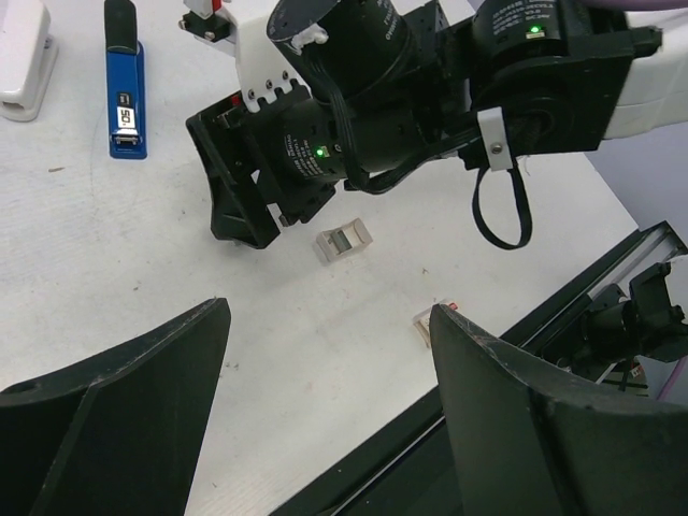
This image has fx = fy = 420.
Test item: indicate whether the blue stapler near column 126, row 91 is located left or right of the gripper. -> Left.
How far to go forward till I'm level with the white stapler near column 24, row 59? Measure in millimetres. -> Roughly 275 millimetres.
How far sideways must you move the gripper to be aligned with the white stapler near column 24, row 59? Measure in millimetres. -> Left: 271 millimetres.
how far till the fingertips are even with the blue stapler near column 126, row 91
Measure in millimetres. -> Roughly 277 millimetres.
